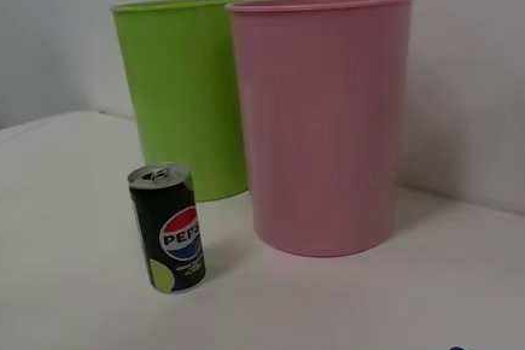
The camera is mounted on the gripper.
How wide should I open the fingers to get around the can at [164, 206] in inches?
1.9 in
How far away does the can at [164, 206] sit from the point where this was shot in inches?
14.9 in
